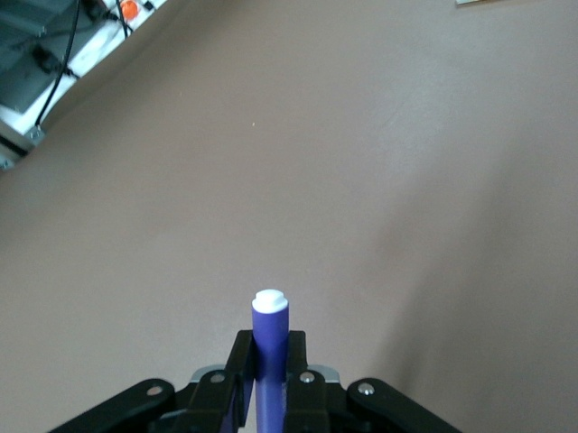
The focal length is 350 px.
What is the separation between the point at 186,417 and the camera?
0.091 m

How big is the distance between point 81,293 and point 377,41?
511mm

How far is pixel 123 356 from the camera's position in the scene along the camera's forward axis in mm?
379

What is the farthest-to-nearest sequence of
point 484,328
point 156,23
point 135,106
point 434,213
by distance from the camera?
point 156,23, point 135,106, point 434,213, point 484,328

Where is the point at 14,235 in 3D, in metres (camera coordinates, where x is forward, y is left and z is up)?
(0.456, 0.364, -0.020)

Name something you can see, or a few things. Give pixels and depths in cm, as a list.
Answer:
- purple pen (269,346): 14.3 cm

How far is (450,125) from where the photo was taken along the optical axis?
0.427m

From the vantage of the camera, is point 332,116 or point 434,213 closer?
point 434,213

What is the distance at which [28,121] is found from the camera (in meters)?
0.544

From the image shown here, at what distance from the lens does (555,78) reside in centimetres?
43.0

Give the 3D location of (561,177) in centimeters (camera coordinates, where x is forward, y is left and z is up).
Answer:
(38.4, -29.8, 4.8)

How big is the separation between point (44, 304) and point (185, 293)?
17.7cm

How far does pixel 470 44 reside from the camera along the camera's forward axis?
0.468m

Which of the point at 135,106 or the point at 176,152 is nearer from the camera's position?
the point at 176,152

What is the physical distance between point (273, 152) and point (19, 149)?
1.205 feet

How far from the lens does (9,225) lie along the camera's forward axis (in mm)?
463

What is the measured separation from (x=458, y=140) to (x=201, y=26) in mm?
427

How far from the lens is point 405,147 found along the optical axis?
1.394 feet
